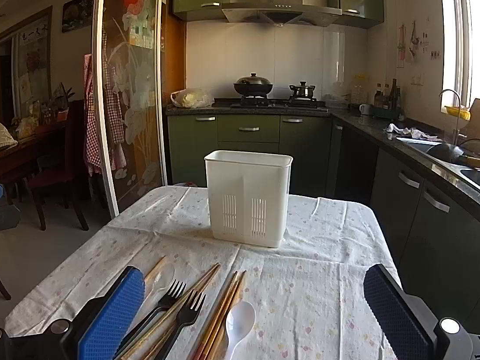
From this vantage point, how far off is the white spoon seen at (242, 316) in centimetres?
Approximately 33.3 centimeters.
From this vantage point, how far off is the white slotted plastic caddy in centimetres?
Approximately 44.3 centimeters.
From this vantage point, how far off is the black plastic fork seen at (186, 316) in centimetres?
Approximately 32.3 centimeters.
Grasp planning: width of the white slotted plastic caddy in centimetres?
Just about 13.9 centimeters.
